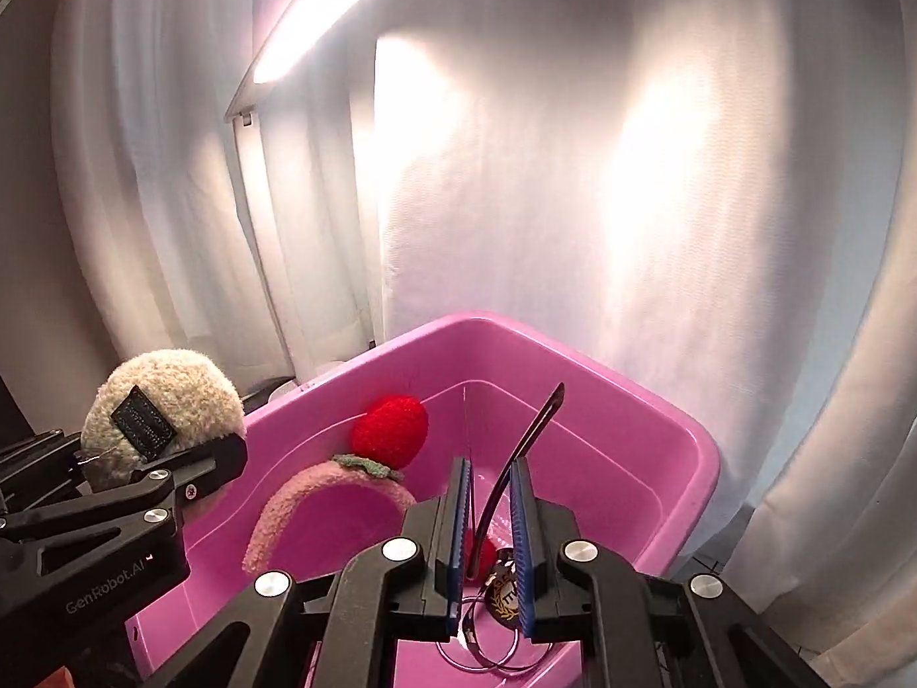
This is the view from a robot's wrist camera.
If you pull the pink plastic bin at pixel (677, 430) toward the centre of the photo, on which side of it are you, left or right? left
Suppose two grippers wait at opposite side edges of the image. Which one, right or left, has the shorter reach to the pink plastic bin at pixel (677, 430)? right
